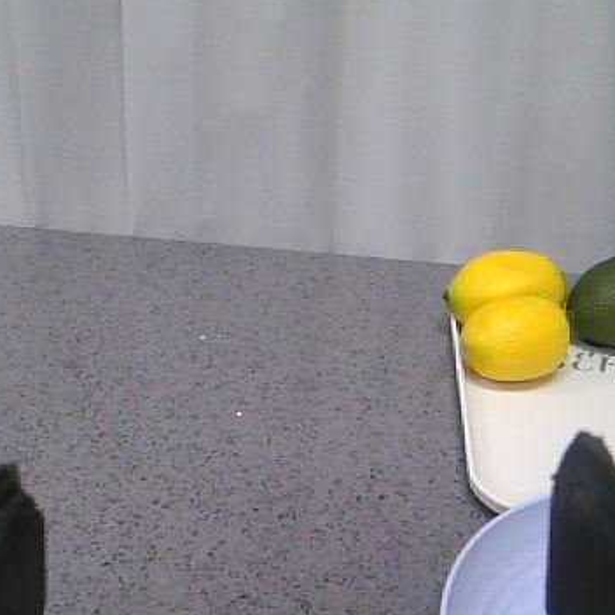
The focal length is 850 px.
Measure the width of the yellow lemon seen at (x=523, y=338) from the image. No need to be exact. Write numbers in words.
Seven centimetres.
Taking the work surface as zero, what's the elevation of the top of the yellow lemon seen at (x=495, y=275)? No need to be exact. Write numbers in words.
Six centimetres.
